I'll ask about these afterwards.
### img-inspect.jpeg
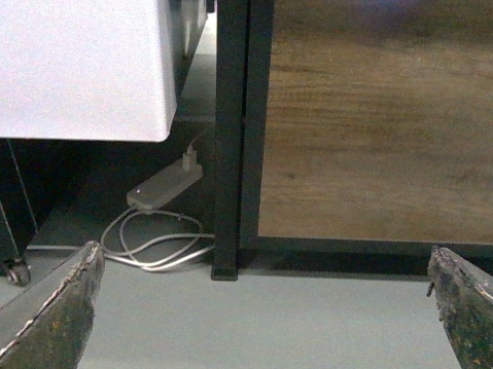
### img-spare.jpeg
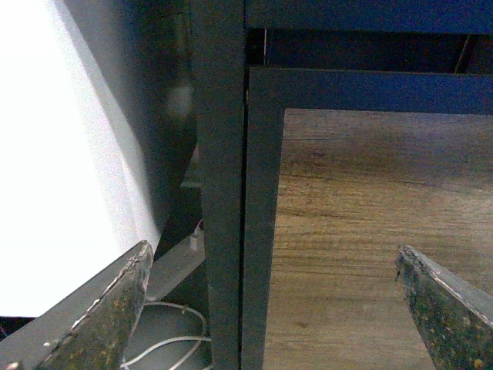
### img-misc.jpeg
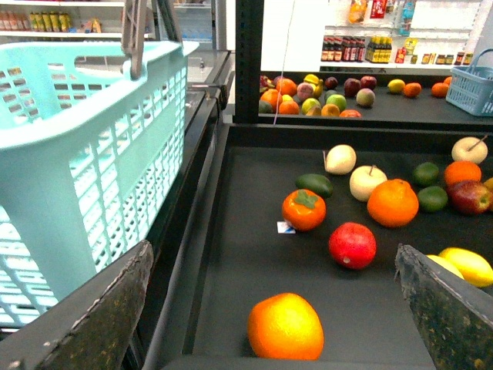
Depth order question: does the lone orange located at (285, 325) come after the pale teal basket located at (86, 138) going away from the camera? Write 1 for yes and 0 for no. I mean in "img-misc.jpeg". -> 1
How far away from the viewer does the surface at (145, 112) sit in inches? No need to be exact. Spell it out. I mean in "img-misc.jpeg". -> Twelve inches
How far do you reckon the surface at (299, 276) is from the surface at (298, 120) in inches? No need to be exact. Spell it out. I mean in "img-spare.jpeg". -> Seven inches
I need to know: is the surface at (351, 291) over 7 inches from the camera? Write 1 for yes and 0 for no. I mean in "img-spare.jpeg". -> 1
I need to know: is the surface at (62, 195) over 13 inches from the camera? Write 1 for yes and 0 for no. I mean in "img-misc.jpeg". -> 0
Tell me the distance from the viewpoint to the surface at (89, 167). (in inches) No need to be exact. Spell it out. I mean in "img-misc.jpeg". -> Nine inches
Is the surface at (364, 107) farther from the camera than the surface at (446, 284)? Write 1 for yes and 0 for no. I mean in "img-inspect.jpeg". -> 1
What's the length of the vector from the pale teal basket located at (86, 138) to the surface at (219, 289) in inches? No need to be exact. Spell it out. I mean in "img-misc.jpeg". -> Fifteen inches
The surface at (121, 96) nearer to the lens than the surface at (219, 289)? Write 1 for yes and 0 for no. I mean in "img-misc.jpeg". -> 1
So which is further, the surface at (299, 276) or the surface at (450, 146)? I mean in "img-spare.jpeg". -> The surface at (299, 276)
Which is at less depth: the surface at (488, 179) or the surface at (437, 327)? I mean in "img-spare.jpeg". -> The surface at (437, 327)
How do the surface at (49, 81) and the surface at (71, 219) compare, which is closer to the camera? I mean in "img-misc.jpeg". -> The surface at (71, 219)
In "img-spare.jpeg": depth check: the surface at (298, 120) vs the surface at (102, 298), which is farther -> The surface at (298, 120)
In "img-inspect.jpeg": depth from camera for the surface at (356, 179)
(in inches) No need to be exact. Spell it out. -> Twenty-seven inches
